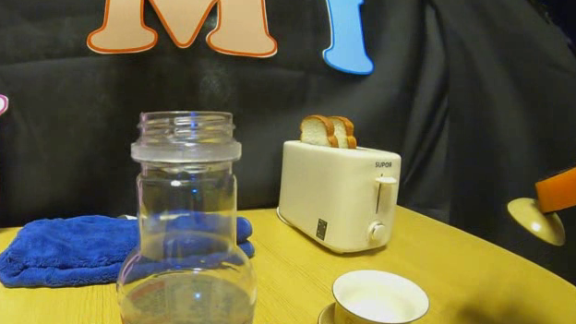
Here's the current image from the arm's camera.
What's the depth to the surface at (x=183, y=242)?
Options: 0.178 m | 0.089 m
0.089 m

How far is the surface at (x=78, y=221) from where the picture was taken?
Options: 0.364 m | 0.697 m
0.364 m

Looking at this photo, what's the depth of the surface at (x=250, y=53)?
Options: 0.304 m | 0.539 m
0.539 m

